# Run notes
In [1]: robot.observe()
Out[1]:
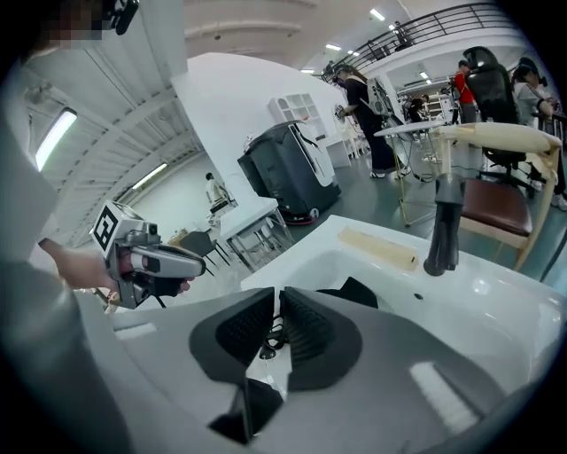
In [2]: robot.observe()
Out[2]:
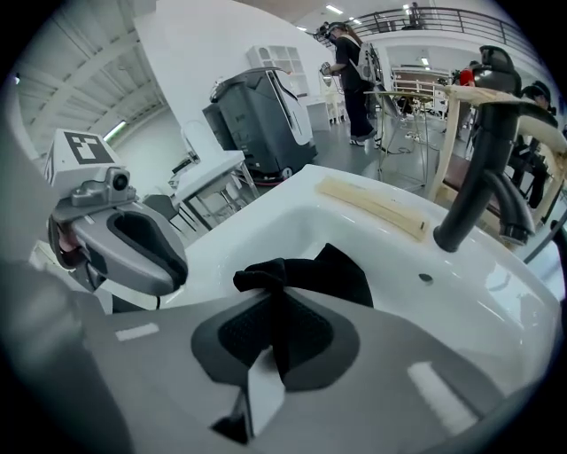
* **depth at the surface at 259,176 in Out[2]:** 4.5 ft.
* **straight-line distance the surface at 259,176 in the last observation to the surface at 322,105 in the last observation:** 7.3 ft.
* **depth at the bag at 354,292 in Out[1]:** 1.0 ft.
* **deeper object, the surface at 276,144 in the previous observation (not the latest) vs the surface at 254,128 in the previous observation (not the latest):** The surface at 254,128 in the previous observation (not the latest).
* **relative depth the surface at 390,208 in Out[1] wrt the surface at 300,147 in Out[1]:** -0.7 ft.
